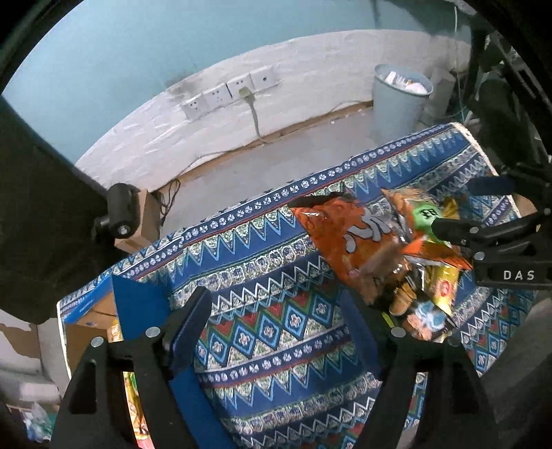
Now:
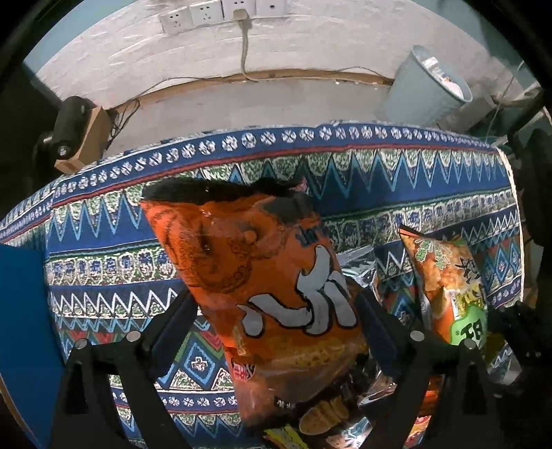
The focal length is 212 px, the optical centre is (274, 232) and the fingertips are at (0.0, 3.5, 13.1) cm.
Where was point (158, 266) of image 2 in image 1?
[284, 256]
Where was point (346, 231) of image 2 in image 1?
[374, 209]
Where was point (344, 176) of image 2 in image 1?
[363, 184]
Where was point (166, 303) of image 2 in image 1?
[294, 276]
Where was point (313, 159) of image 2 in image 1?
[346, 181]
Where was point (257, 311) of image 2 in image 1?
[351, 235]
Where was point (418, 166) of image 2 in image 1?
[399, 164]
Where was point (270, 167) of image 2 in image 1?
[328, 190]
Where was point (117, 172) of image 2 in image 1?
[242, 213]
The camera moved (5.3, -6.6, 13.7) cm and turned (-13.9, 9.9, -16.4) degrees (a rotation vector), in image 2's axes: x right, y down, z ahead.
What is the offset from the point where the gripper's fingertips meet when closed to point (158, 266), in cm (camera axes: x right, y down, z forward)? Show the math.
Same point in image 1: (284, 256)
Lens distortion: too large to triangulate
Estimated depth ≈ 14.2 cm
Right of the camera ≈ -8.8 cm
Down from the camera ≈ 2.5 cm
From the fingertips = (right, down, depth) - fingertips = (-8.8, 2.5, 14.2) - (0.0, 3.5, 13.1) = (-8.8, -1.0, 1.1) cm
Would closing now pinch that exact spot? no
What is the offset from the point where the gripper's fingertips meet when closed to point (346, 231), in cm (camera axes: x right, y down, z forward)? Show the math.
Same point in image 1: (374, 209)
Lens distortion: small
With the camera's turn undone = (374, 209) rotated by (13.9, -9.9, 16.4) degrees = (345, 183)
Parallax in y = 183 - 231 = -48 px
Pixels from centre = 183 - 232 = -49 px
Depth = (focal length × move down - pixels from centre × move ahead) / parallax = (212 × (-6.6) - (-49) × 13.7) / (-48) = (-1399.2 - (-671.3)) / (-48) = -727.9 / (-48) = 15.2 cm
Right of the camera = (x - centre x) × depth / focal length = (346 - 274) × 15.2 / 212 = 5.2 cm
Down from the camera = (y - centre y) × depth / focal length = (231 - 232) × 15.2 / 212 = -0.1 cm
From the fingertips = (right, down, depth) - fingertips = (5.2, -0.1, 15.2) - (0.0, 3.5, 13.1) = (5.2, -3.6, 2.1) cm
Would closing now pinch that exact spot? no
